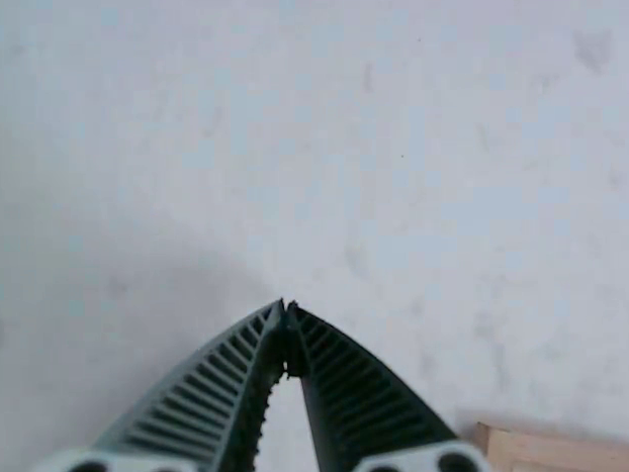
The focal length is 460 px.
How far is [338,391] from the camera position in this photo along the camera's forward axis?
93mm

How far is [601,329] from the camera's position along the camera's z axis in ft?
0.55

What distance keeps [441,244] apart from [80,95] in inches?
5.21

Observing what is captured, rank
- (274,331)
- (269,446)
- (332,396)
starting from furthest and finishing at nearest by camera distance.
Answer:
(269,446), (274,331), (332,396)

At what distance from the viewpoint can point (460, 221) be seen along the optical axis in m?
0.17

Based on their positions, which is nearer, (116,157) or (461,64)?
(116,157)

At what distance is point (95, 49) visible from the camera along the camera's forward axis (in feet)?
0.51

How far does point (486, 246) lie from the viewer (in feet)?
0.55

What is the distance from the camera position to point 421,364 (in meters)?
0.15

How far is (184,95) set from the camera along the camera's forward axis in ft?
0.51

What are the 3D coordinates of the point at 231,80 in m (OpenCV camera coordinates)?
(-0.029, -0.055, 0.161)

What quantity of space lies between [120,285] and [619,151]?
0.19m

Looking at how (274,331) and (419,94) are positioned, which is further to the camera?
(419,94)

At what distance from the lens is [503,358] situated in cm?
16.0

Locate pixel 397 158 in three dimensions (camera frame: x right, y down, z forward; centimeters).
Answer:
(3.0, -2.8, 16.7)

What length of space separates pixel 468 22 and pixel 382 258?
10.3cm

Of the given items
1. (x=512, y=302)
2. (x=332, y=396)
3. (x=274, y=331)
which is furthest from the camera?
(x=512, y=302)

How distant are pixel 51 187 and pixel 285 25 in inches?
3.87

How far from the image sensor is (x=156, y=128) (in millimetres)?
153

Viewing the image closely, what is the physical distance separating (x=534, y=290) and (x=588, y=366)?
3.3 cm

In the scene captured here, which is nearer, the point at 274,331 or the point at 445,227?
the point at 274,331

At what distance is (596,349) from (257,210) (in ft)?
0.43

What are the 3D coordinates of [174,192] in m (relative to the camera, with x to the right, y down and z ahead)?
(-0.046, -0.014, 0.150)
